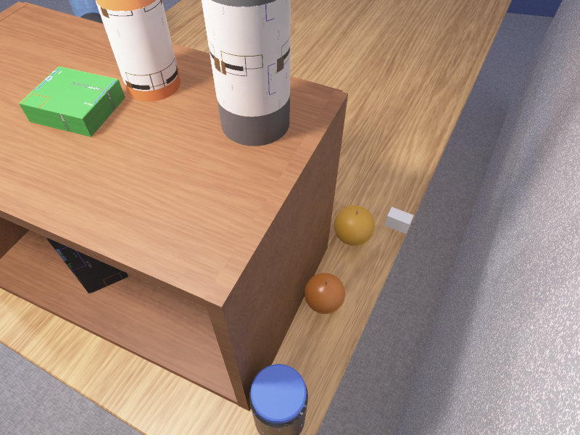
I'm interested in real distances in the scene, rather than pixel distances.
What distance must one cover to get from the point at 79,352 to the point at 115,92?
1.333 feet

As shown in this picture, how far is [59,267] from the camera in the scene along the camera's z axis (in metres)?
0.740

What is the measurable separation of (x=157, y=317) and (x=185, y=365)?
0.303ft

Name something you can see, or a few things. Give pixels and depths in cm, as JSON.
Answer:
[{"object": "block", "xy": [399, 220], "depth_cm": 78.9}]

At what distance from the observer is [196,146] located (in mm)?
468

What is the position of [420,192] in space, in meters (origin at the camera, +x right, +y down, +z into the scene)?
(0.255, -0.049, 0.866)

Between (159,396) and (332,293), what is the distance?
29.1cm

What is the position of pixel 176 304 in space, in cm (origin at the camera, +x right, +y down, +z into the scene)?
(-18.0, 13.8, 70.1)

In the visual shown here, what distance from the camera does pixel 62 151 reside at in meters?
0.462

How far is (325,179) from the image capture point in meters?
0.566

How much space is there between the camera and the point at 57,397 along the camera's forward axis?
4.312ft

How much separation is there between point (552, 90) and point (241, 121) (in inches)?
35.63

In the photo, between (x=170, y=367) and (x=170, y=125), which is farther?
(x=170, y=367)

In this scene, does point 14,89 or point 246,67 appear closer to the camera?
point 246,67

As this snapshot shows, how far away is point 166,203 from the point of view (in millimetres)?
421

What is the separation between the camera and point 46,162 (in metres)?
0.453

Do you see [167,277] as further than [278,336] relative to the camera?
No

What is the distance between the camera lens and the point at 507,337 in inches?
21.61
